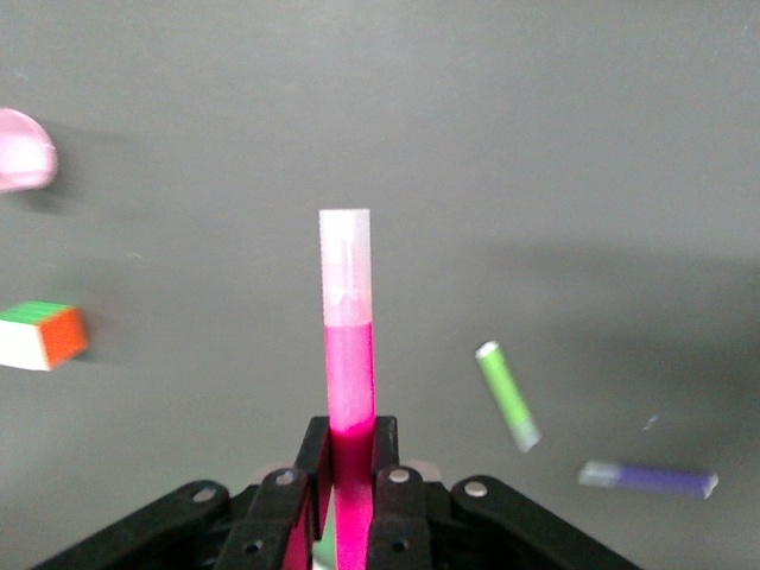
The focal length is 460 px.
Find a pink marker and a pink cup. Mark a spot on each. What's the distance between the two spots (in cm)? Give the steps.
Pink marker: at (348, 356), depth ≈ 13.8 cm
Pink cup: at (21, 149), depth ≈ 46.6 cm
Offset across the image ≈ 39.5 cm
Depth offset = 46.6 − 13.8 = 32.8 cm
Straight-line distance = √(offset across the image² + depth offset²) = √(39.5² + 32.8²) = 51.3 cm
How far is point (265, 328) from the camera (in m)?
0.531
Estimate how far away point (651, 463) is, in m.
0.500
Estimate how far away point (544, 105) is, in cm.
39.8
